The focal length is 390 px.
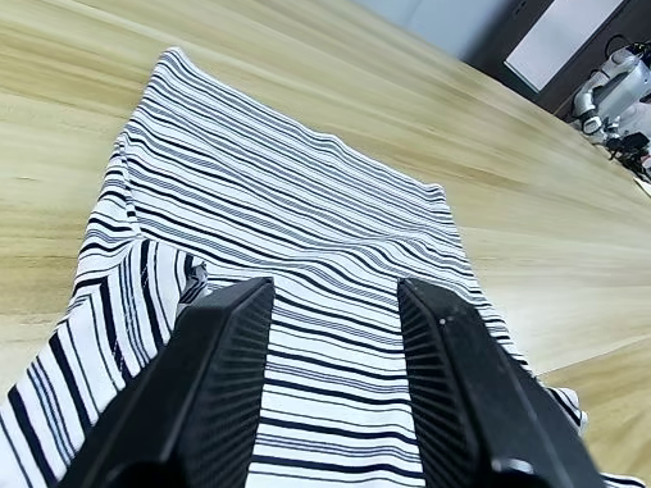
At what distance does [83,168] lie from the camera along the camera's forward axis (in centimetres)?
21.5

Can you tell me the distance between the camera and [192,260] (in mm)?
199

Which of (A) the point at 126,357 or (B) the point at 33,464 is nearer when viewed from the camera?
(B) the point at 33,464

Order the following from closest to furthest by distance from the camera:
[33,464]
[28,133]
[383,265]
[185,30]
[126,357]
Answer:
[33,464]
[126,357]
[28,133]
[383,265]
[185,30]

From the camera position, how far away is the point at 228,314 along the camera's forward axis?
0.07 meters

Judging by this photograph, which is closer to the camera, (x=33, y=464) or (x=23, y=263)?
(x=33, y=464)

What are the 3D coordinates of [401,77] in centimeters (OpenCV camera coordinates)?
(12.3, -26.5, 63.2)

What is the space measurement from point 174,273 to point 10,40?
19.3 centimetres

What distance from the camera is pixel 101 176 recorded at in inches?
8.54

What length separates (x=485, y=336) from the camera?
0.07 meters

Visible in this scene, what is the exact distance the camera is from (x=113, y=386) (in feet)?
0.49

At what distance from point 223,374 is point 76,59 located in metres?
0.29

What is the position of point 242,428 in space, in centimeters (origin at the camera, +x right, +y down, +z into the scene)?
(-1.6, 3.6, 7.4)

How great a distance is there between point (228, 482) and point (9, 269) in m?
0.15

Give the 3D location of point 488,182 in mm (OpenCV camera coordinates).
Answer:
(225, -84, 528)

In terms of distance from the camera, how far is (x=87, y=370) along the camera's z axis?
150mm

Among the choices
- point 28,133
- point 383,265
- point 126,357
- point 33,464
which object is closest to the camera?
point 33,464

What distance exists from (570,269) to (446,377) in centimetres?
49.8

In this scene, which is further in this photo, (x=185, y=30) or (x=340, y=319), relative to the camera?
(x=185, y=30)

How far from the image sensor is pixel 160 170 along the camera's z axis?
24.0 cm

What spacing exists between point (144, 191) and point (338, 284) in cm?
12.5

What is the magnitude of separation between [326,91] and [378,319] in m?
0.30

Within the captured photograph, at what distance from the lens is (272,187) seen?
0.927ft
